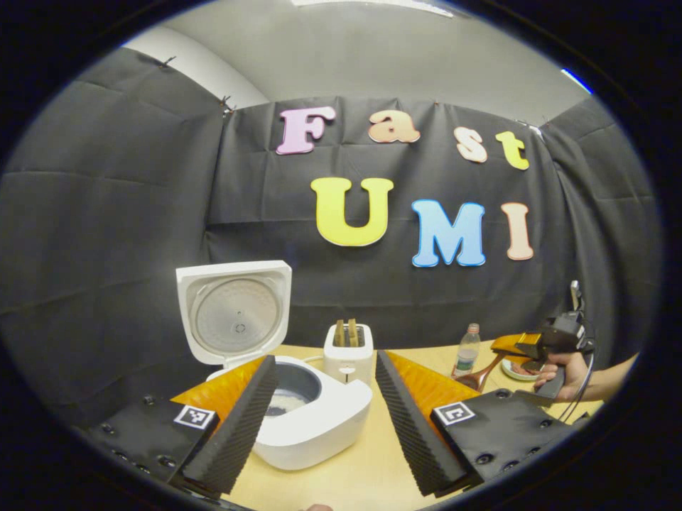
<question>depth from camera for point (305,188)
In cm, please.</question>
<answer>Approximately 96.0 centimeters.</answer>
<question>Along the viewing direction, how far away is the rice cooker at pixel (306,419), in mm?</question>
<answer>Approximately 264 millimeters.</answer>
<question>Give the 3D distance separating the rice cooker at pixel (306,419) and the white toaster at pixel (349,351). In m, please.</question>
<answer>Approximately 0.300 meters.</answer>
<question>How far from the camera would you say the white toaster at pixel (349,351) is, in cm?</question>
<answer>Approximately 55.5 centimeters.</answer>
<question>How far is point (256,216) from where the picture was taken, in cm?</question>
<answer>Approximately 96.2 centimeters.</answer>
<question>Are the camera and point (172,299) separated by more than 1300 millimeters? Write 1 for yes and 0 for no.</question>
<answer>0</answer>
